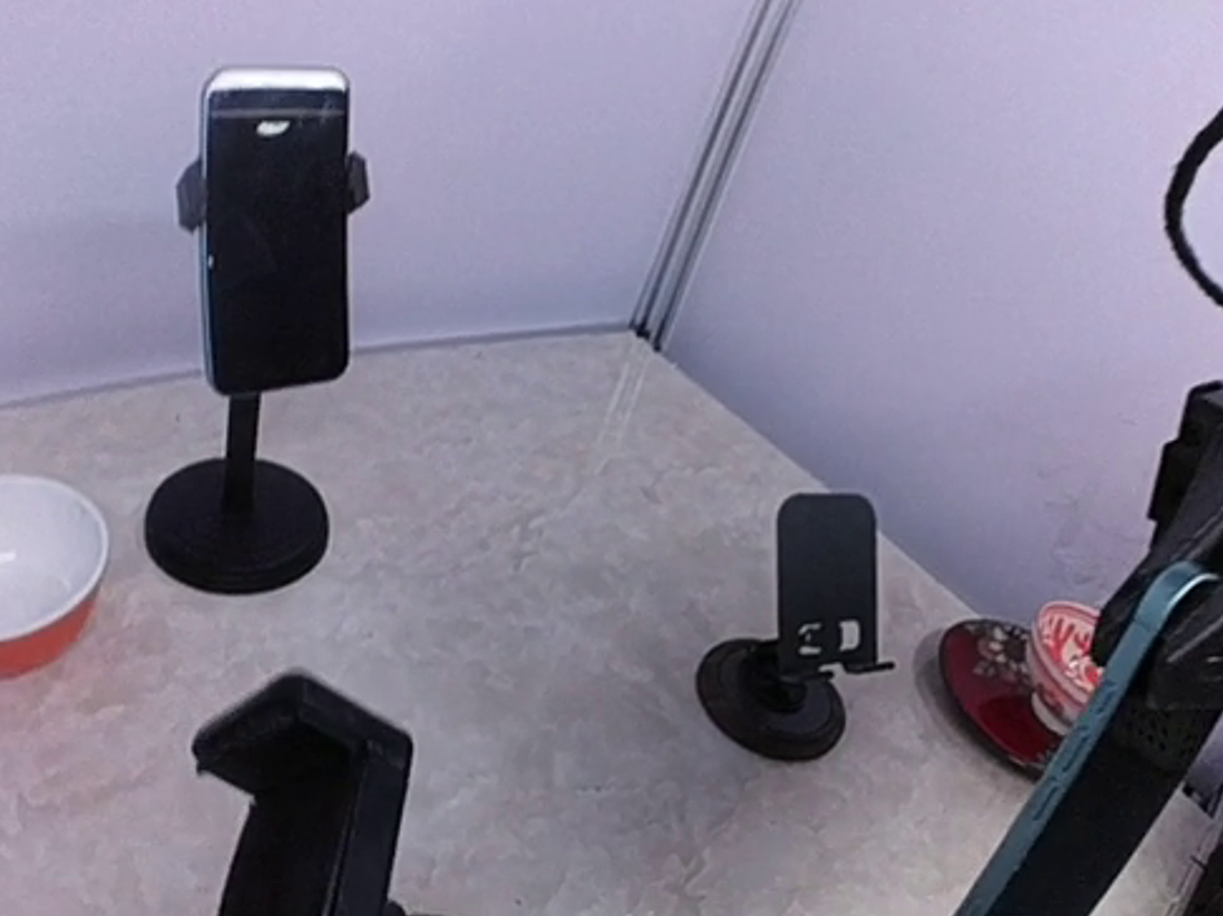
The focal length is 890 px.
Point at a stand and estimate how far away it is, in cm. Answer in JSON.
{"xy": [766, 723], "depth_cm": 49.8}
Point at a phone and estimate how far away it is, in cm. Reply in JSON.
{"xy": [275, 127], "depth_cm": 31.7}
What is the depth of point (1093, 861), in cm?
21.4
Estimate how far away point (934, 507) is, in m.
0.791
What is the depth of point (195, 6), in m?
0.416
